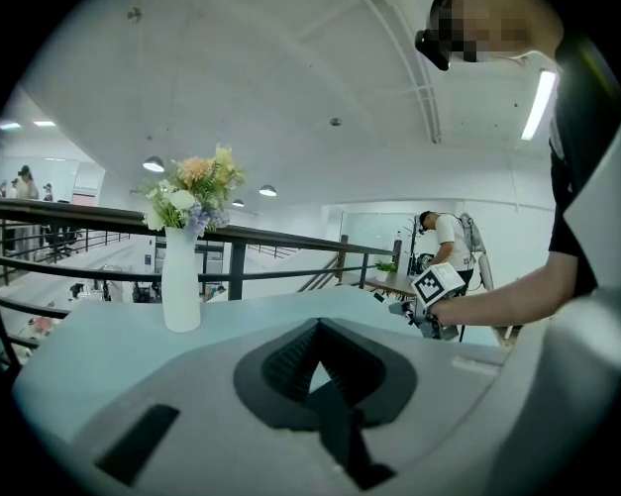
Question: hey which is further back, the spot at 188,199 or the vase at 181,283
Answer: The vase at 181,283

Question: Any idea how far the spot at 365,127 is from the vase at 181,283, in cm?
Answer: 381.2cm

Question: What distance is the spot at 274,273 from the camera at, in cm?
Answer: 84.3cm

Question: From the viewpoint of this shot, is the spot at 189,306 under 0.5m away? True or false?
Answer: True

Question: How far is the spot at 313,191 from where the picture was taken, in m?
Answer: 4.304m

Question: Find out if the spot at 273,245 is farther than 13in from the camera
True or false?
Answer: True

